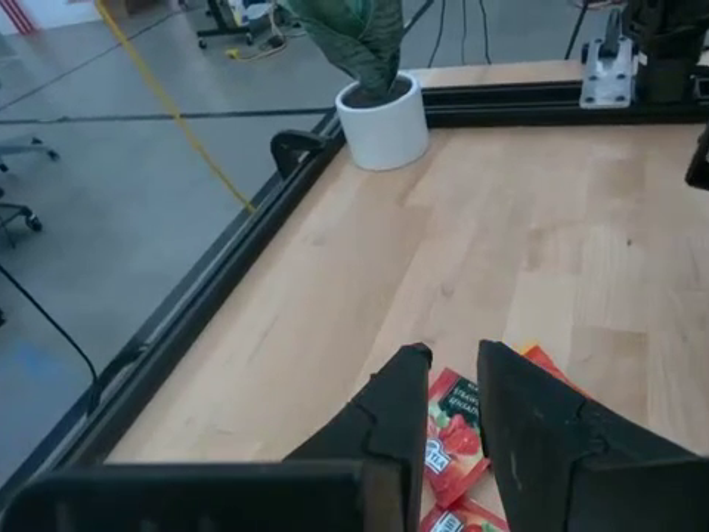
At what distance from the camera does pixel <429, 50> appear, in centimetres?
It's about 313.4 centimetres away.
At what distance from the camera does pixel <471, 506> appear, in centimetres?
It's about 25.3 centimetres away.
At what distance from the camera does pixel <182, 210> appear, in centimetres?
It's about 242.7 centimetres away.
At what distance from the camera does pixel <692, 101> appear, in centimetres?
It's about 45.2 centimetres away.
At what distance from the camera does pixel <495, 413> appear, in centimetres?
It's about 8.7 centimetres away.
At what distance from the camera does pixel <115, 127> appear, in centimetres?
It's about 354.1 centimetres away.
